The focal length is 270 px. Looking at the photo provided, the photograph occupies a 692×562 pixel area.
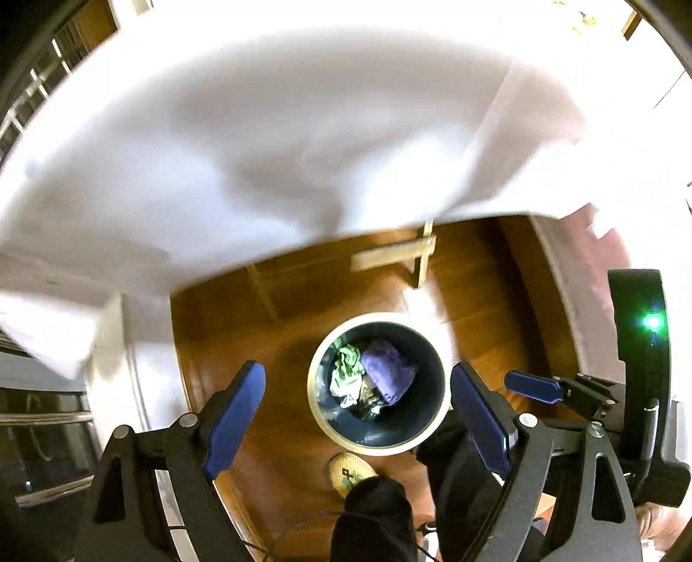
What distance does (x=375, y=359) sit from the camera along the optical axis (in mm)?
475

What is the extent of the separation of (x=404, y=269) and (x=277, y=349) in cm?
39.0

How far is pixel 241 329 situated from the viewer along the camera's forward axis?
0.637 metres

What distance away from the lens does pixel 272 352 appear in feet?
2.063

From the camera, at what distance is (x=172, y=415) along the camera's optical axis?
50.6 centimetres

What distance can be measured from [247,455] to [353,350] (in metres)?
0.431

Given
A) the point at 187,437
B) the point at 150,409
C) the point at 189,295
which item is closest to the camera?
the point at 187,437

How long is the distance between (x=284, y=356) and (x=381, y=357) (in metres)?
0.272

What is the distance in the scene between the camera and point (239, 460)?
548 mm

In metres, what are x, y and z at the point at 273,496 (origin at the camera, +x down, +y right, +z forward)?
(0.551, -0.213, 0.532)

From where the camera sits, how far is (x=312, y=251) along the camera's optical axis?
530 mm

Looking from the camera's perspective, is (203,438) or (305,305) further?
(305,305)

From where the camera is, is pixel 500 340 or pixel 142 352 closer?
pixel 142 352

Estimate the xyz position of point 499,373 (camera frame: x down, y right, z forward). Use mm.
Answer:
(236, 416, 649)

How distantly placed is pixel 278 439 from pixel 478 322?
2.024 feet

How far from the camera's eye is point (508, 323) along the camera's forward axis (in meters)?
0.686

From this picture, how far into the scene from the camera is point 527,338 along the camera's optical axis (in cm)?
67.7

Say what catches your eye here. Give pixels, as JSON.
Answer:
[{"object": "white-clothed table", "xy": [260, 151]}, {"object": "glass-and-metal shelf", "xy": [39, 432]}, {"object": "round trash bin", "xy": [319, 415]}]
